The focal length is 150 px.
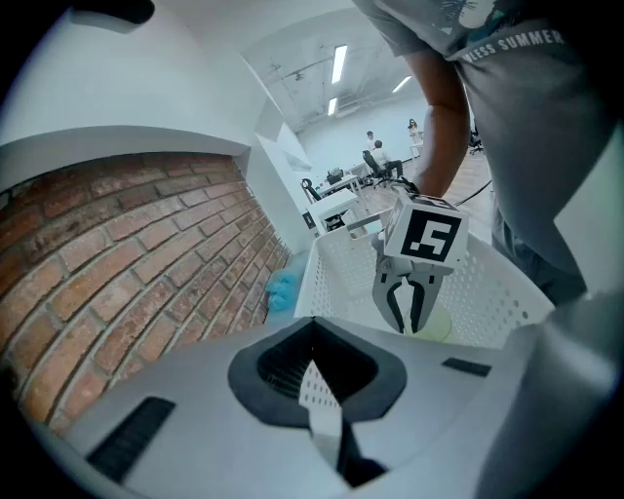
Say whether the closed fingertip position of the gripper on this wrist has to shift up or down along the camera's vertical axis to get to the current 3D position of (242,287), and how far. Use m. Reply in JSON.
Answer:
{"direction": "down", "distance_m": 0.091}

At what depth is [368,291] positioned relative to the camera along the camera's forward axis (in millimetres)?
395

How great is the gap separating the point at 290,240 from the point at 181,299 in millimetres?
705

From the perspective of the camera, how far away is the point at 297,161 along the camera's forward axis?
2353 millimetres

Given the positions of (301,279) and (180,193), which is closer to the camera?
(180,193)

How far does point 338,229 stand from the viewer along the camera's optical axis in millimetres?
344

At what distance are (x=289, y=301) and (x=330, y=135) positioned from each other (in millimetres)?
5762

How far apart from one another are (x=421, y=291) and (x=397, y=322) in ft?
0.197

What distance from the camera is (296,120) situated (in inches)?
154.37

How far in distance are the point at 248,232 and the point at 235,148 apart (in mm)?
426

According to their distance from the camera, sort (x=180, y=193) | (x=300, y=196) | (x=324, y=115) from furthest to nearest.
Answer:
(x=324, y=115) → (x=300, y=196) → (x=180, y=193)

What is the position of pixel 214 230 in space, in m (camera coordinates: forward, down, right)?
(0.459, -0.060, -0.347)

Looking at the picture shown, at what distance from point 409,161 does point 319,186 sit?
3.672 meters

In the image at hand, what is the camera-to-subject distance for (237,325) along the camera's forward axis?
0.395 metres

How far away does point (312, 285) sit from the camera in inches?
9.97

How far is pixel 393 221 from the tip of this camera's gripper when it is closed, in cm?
12.0

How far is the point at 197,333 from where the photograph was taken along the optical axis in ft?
0.895

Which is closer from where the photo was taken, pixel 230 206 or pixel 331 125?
pixel 230 206

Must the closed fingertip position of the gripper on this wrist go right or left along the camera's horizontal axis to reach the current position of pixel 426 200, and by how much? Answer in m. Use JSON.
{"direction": "right", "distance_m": 0.114}

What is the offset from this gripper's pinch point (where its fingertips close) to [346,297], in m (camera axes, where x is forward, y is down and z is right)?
(0.293, 0.092, 0.088)

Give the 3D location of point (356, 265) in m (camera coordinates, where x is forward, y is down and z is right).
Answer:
(0.374, 0.048, 0.113)

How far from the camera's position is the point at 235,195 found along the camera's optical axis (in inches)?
25.15

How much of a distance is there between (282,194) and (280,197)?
0.021m

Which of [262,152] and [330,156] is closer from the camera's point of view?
[262,152]

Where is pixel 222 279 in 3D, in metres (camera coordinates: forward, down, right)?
(0.418, 0.102, -0.289)

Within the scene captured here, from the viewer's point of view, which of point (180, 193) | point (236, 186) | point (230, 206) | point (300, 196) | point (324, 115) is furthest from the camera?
point (324, 115)

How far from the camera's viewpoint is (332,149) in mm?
4580
